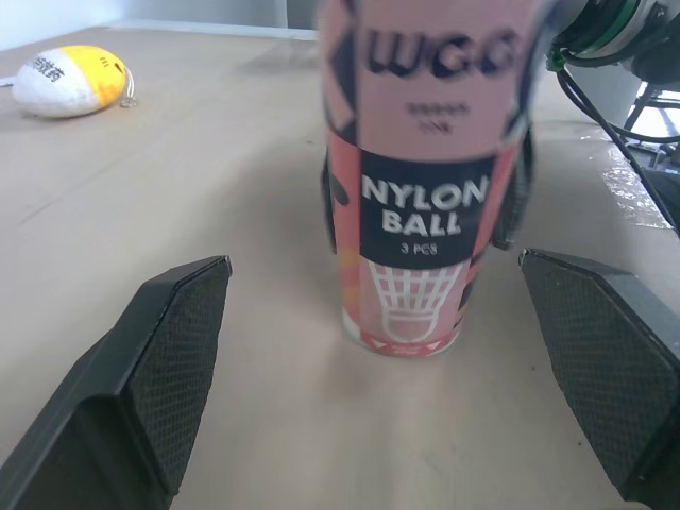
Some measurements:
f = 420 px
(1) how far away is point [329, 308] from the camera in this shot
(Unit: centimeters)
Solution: 19.5
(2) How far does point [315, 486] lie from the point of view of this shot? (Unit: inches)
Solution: 5.4
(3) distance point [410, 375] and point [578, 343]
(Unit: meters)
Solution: 0.100
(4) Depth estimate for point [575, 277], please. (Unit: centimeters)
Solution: 8.1
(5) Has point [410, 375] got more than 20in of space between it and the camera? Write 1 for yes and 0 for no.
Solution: 0
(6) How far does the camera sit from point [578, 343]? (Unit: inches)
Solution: 3.1
